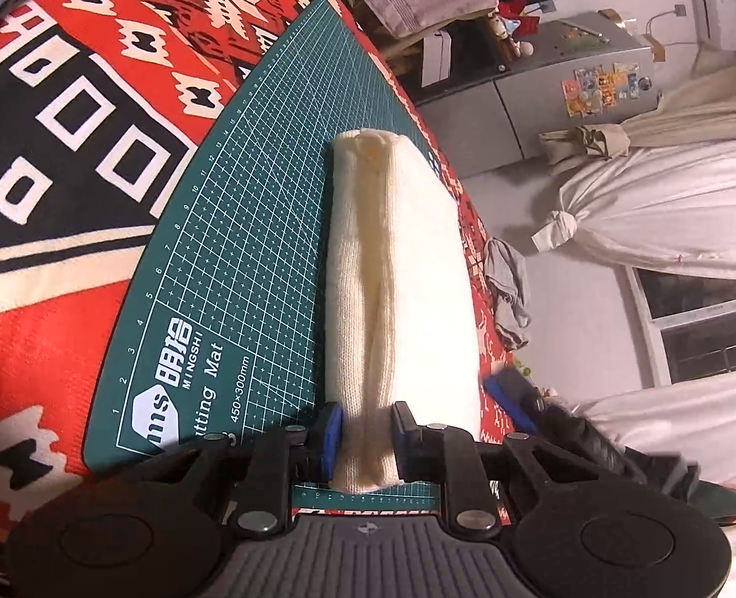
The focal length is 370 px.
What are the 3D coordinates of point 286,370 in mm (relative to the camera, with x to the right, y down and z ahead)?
(-37, 32, 162)

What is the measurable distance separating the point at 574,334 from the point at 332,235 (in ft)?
4.581

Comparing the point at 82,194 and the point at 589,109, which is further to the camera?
the point at 589,109

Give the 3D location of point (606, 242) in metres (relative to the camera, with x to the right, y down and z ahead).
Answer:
(0.981, -0.250, 1.295)

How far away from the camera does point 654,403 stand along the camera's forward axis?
930 millimetres

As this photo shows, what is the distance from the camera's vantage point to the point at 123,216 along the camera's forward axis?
0.108 m

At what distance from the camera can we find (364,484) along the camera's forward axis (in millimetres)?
154

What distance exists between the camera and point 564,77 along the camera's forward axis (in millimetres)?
1262

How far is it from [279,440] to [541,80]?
1.771 m

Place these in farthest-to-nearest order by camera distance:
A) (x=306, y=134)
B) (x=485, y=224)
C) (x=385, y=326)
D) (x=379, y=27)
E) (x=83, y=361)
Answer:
(x=485, y=224) → (x=379, y=27) → (x=306, y=134) → (x=385, y=326) → (x=83, y=361)

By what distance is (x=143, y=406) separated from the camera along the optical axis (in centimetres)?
10.0

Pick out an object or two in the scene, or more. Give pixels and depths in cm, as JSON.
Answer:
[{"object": "cream knit garment", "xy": [398, 288], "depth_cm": 18.8}, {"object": "green cutting mat", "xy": [249, 258], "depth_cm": 15.8}]

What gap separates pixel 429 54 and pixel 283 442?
5.565 feet

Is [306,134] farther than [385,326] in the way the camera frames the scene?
Yes

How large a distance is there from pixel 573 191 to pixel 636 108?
599mm

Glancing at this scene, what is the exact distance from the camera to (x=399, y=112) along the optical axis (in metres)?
0.418

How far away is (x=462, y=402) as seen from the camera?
0.745 feet

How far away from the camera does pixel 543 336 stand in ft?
4.519
